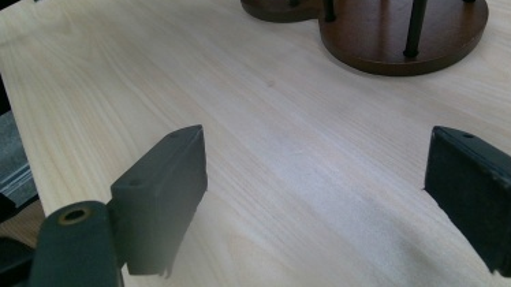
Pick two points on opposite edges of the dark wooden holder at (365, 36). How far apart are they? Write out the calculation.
Real size ≈ 17.9 cm
Edge pixels: (241, 0), (481, 33)
Size in the image = √((481 - 241)² + (33 - 0)²) = 242 px
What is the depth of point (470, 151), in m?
0.078
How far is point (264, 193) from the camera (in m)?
0.150
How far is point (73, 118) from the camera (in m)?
0.219
